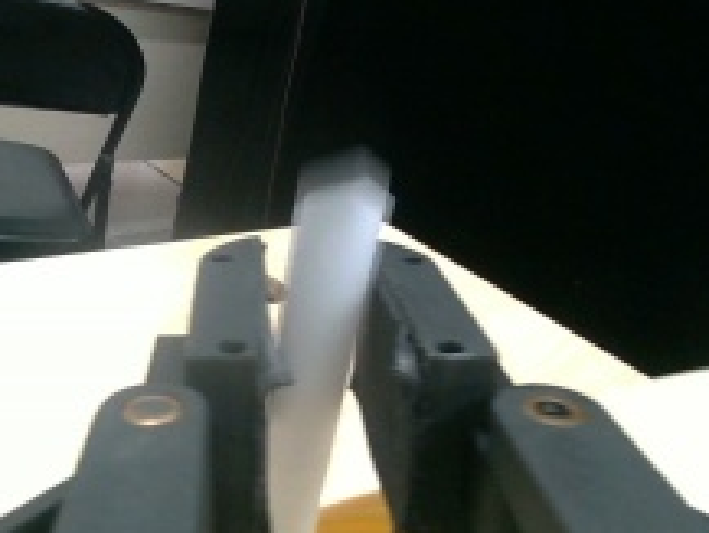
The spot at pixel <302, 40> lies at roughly 157 cm from the camera.
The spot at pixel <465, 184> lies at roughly 155 cm from the camera.
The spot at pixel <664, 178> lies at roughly 131 cm from the camera.
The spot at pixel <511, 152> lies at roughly 148 cm from the camera.
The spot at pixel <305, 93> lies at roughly 164 cm from the camera.
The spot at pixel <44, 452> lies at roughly 34 cm from the camera.
